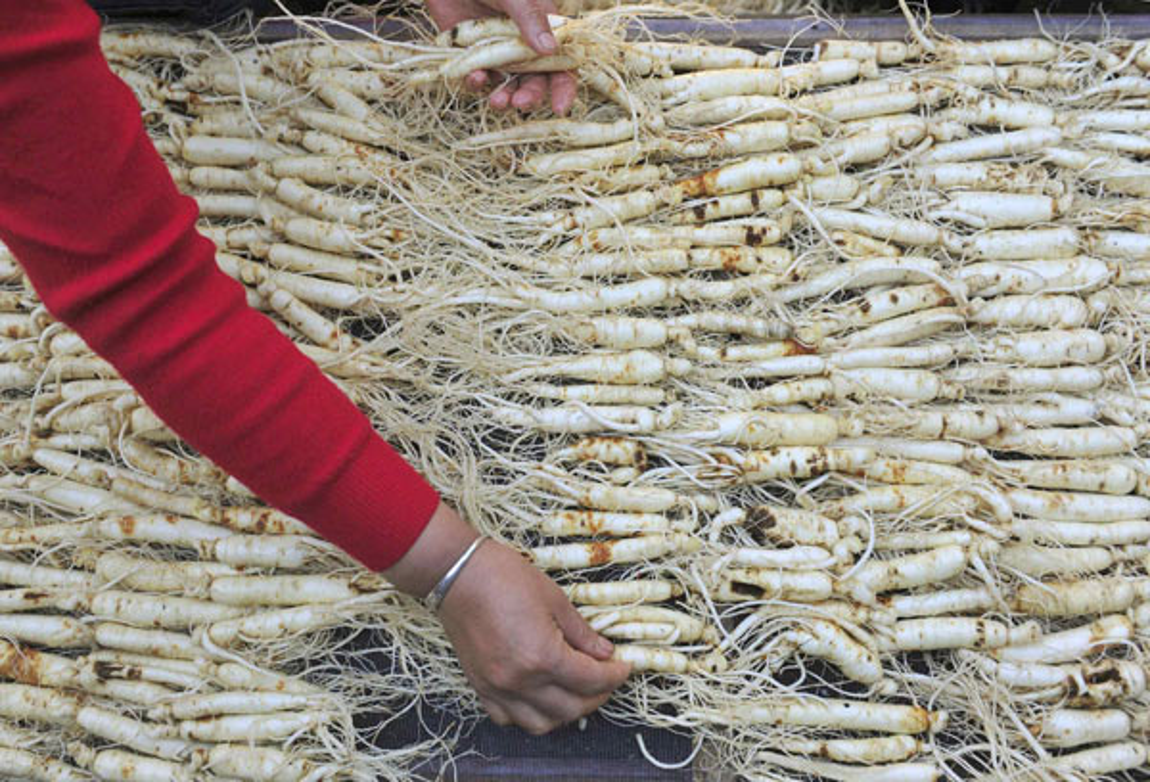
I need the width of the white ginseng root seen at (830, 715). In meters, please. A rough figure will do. Approx. 0.02m
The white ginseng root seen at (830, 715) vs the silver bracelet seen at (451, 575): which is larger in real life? The white ginseng root
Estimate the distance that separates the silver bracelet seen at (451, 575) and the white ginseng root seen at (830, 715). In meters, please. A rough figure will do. Approx. 0.31m
